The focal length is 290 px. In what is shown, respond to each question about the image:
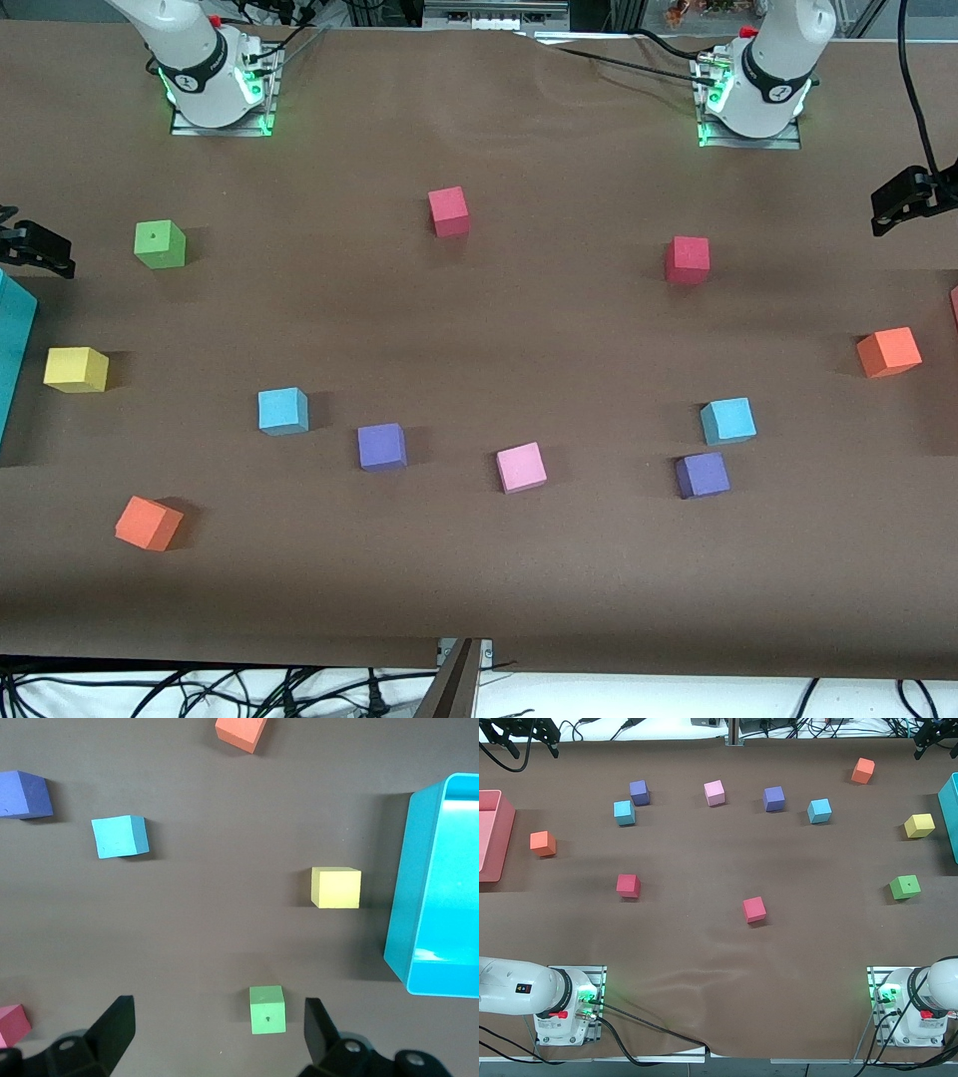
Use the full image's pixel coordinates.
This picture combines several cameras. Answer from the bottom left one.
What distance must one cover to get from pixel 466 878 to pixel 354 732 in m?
0.32

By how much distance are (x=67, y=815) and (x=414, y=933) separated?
592 mm

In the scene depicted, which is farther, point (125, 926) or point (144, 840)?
point (125, 926)

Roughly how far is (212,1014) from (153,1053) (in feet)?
0.52

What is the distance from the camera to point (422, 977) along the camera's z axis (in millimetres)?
483

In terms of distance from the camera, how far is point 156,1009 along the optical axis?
1.877ft

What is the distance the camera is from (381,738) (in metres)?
0.46

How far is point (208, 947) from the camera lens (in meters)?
0.54

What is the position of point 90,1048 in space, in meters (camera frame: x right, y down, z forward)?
(-0.059, 0.058, 0.112)

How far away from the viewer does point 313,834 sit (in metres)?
0.49

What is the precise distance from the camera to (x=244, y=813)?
486 mm

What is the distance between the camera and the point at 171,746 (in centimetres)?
46.4

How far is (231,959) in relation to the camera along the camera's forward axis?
545 mm

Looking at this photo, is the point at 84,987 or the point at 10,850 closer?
the point at 10,850

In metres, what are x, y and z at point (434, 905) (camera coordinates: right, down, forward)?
(0.343, 0.012, 0.510)

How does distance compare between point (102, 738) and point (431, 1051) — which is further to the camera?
point (431, 1051)

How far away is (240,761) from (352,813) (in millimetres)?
206
